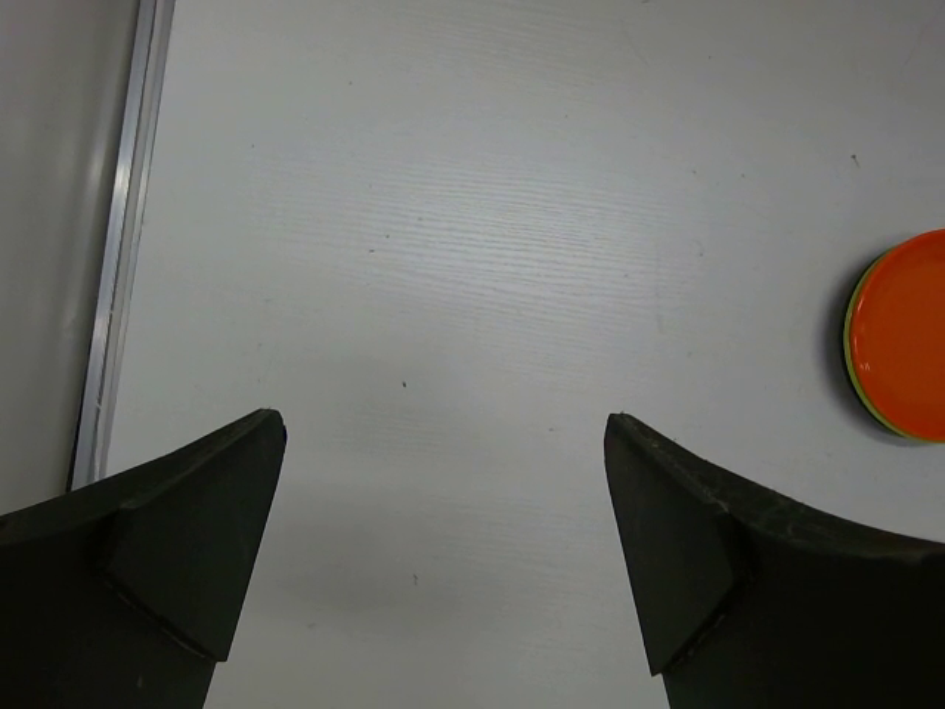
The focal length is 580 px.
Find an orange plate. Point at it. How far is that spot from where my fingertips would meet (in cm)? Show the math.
Where the fingertips would meet: at (440, 425), depth ≈ 14.9 cm
Orange plate: at (894, 343), depth ≈ 41.9 cm
Forward = object depth − fingertip depth = 41.9 − 14.9 = 27.0 cm
Right of the fingertips ≈ 32.2 cm
Down from the fingertips ≈ -2.9 cm
Total distance = √(forward² + right² + down²) = √(27.0² + 32.2² + (-2.9)²) = 42.1 cm
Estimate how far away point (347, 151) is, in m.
0.406
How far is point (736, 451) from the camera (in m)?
0.425
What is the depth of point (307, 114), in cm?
40.4
